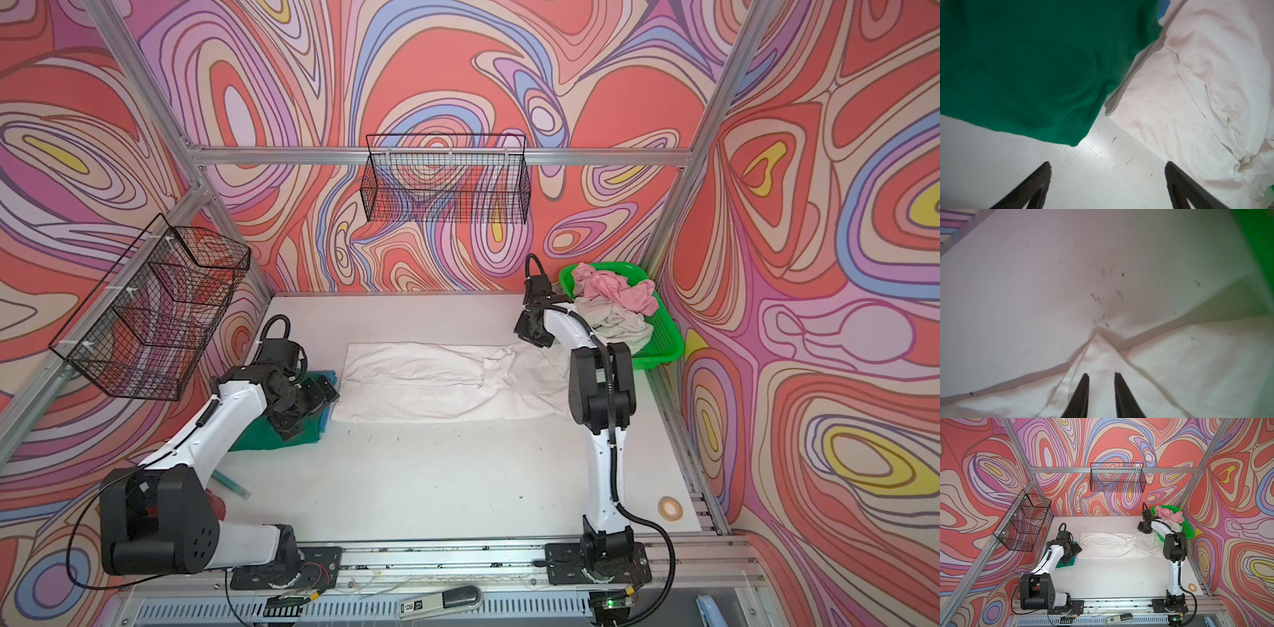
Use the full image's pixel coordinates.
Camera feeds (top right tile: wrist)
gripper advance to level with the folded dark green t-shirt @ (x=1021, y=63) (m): 0.037
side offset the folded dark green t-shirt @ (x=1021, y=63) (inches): left by 2.7
